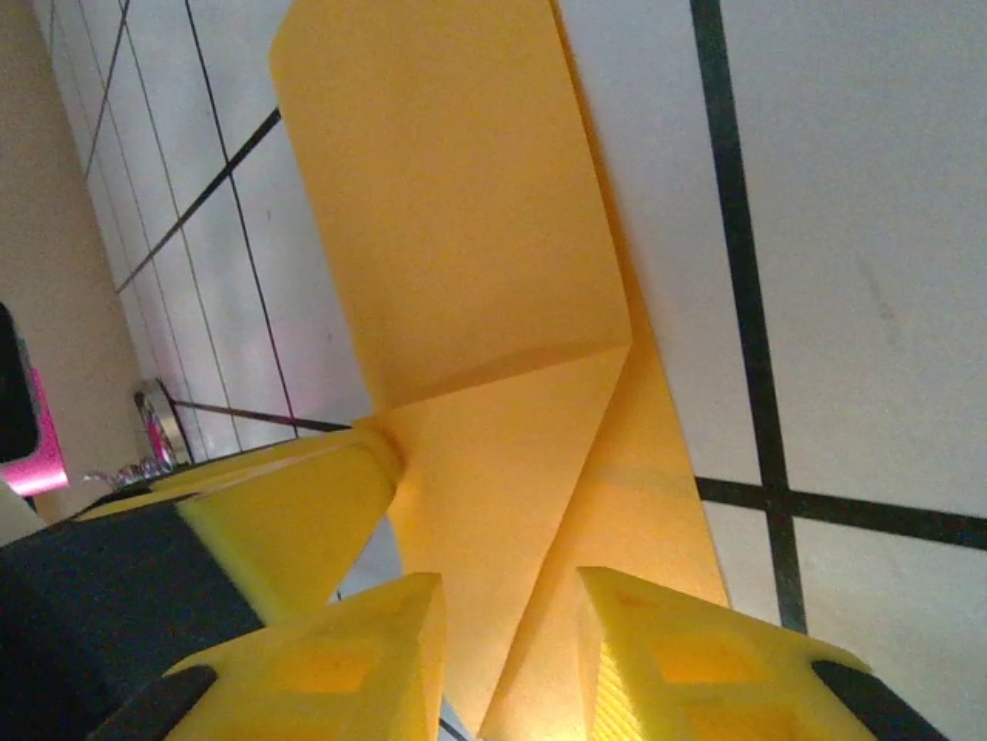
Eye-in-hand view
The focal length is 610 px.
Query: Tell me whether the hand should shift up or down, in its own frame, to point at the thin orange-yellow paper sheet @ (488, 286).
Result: up
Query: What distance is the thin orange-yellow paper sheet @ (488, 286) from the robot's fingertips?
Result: 6.1 centimeters
